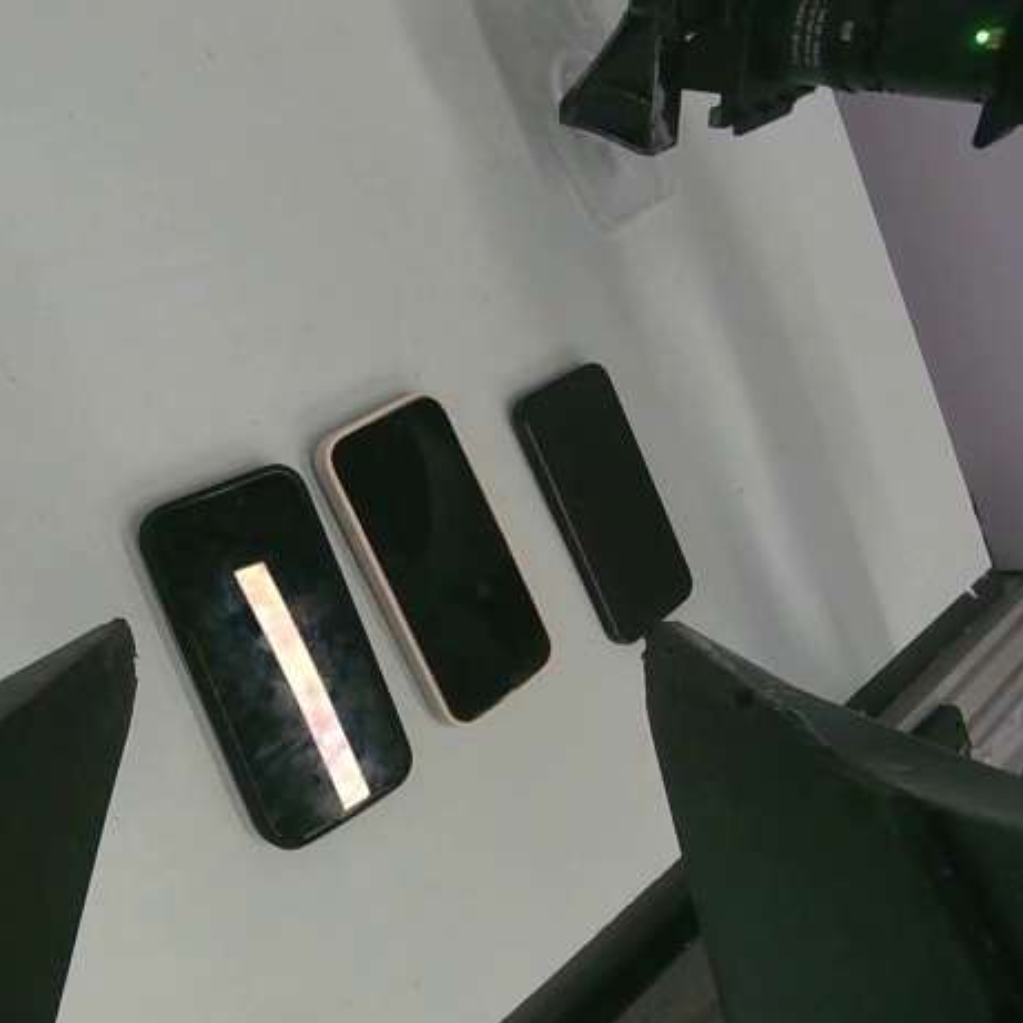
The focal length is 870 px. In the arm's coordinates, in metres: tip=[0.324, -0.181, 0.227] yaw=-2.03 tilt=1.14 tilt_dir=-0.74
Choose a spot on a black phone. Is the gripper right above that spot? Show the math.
Black phone: pixel (238, 555)
Going straight down, the gripper lands at: (109, 674)
Offset right in the image ≈ 0.048 m
Offset up in the image ≈ 0.048 m
Image right, in the arm's axes = (cos(yaw), sin(yaw)) = (cos(-2.03), sin(-2.03)) = (-0.443, -0.896)
Image up, in the arm's axes = (-sin(yaw), cos(yaw)) = (0.896, -0.443)
Move = offset right × image right + offset up × image up = 0.048 × (-0.443, -0.896) + 0.048 × (0.896, -0.443) = (0.022, -0.064) m
Goal = tip + move = (0.324, -0.181) + (0.022, -0.064) = (0.346, -0.245) m
Length of the move = √(0.022² + (-0.064)²) = 0.068 m
Lined up (within 0.02 m)? 0.068 ≥ 0.02, so no
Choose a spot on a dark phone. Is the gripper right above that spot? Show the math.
Dark phone: pixel (573, 427)
Going straight down, the gripper lands at: (109, 674)
Offset right in the image ≈ 0.234 m
Offset up in the image ≈ 0.131 m
Image right, in the arm's axes = (cos(yaw), sin(yaw)) = (cos(-2.03), sin(-2.03)) = (-0.443, -0.896)
Image up, in the arm's axes = (-sin(yaw), cos(yaw)) = (0.896, -0.443)
Move = offset right × image right + offset up × image up = 0.234 × (-0.443, -0.896) + 0.131 × (0.896, -0.443) = (0.014, -0.268) m
Goal = tip + move = (0.324, -0.181) + (0.014, -0.268) = (0.338, -0.449) m
Length of the move = √(0.014² + (-0.268)²) = 0.268 m
Lined up (within 0.02 m)? 0.268 ≥ 0.02, so no
